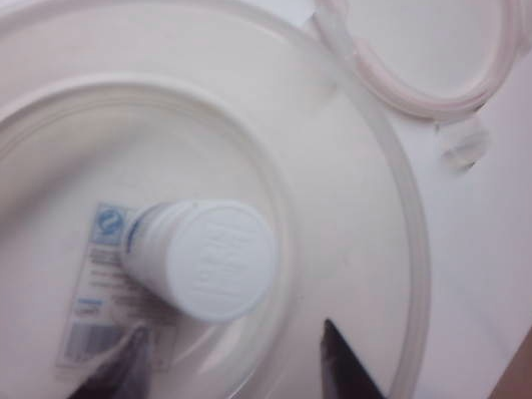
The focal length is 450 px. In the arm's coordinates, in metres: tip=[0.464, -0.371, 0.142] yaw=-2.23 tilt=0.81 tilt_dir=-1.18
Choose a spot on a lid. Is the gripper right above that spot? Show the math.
Lid: pixel (124, 98)
Going straight down, the gripper lands at: (201, 322)
Error right in the image ~ -0.014 m
Error up in the image ~ 0.073 m
Image right, in the arm's axes = (cos(yaw), sin(yaw)) = (cos(-2.23), sin(-2.23)) = (-0.612, -0.790)
Image up, in the arm's axes = (-sin(yaw), cos(yaw)) = (0.790, -0.612)
Move = error right * image right + error up * image up = -0.014 * (-0.612, -0.790) + 0.073 * (0.790, -0.612) = (0.066, -0.034) m
New position = tip + move = (0.464, -0.371) + (0.066, -0.034) = (0.530, -0.405) m
Length of the move = sqrt(0.066**2 + (-0.034)**2) = 0.074 m
Lined up (within 0.02 m)? 0.074 >= 0.02, so no
